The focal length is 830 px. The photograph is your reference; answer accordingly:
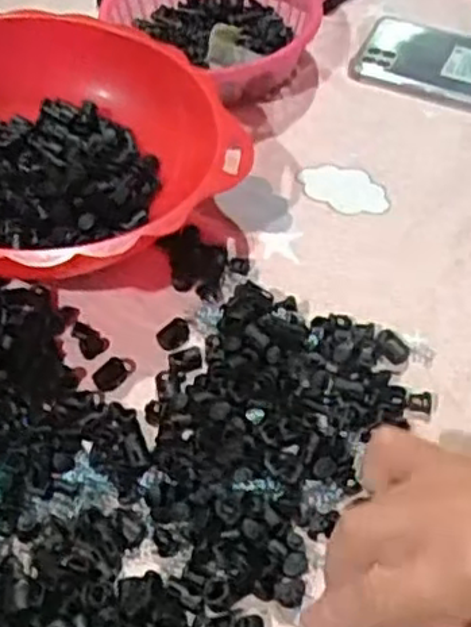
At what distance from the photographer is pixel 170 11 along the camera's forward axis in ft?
2.216

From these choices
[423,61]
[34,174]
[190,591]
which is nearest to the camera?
[190,591]

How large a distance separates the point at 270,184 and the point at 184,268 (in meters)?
0.102

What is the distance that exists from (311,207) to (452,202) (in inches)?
3.68

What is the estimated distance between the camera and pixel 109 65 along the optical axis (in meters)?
0.573

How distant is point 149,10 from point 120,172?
0.691ft

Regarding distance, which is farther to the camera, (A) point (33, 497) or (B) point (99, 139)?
(B) point (99, 139)

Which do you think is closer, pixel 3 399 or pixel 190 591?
pixel 190 591

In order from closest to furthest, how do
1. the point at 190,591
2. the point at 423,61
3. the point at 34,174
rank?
the point at 190,591
the point at 34,174
the point at 423,61

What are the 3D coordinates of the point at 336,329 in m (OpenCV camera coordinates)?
(0.058, 0.009, 0.490)

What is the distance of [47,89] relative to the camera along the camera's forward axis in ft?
1.896

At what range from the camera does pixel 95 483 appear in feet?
1.408

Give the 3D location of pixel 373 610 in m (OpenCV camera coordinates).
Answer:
(0.054, 0.117, 0.341)

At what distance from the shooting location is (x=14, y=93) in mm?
578

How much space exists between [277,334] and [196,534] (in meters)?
0.120

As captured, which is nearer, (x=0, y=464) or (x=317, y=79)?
(x=0, y=464)

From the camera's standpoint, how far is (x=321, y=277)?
517 mm

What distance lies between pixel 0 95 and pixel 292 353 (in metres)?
0.290

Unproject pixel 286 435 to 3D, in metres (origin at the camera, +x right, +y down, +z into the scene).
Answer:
(0.026, 0.063, 0.439)

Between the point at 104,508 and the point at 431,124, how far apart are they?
0.361m

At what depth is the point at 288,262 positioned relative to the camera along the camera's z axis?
52.7 centimetres

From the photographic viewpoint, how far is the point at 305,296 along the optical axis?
512mm

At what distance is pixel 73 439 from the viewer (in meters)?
0.443
